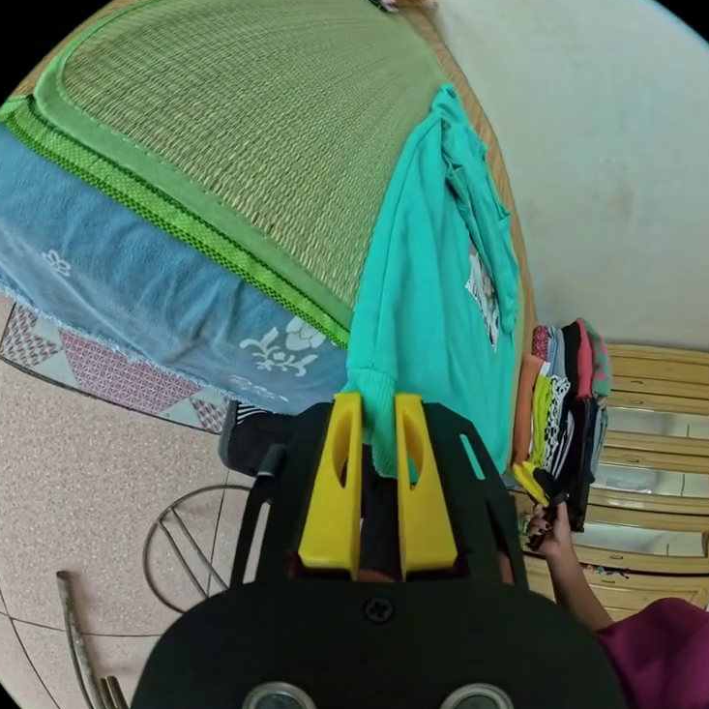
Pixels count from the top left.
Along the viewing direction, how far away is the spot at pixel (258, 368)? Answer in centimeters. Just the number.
30.3

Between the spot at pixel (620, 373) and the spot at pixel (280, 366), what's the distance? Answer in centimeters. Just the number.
290.2

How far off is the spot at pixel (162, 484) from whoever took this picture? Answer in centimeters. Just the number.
74.1

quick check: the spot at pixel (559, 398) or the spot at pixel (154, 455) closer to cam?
spot at pixel (154, 455)

